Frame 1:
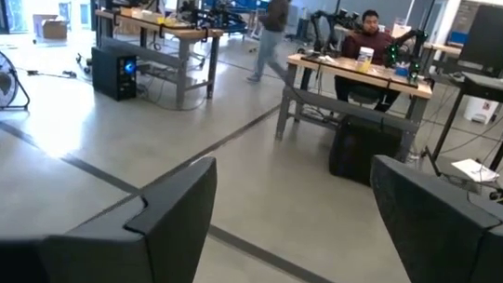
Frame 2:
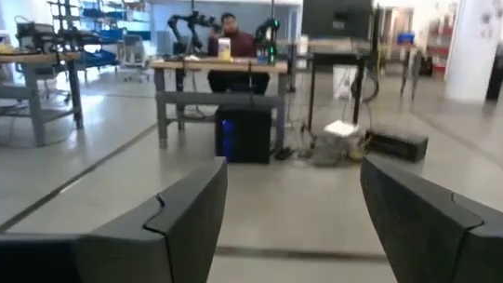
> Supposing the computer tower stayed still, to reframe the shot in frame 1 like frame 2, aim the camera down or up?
Up.
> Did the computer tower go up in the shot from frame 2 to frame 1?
Yes.
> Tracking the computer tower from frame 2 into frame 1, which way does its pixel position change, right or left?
Left.
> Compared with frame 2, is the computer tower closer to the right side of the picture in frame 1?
No.
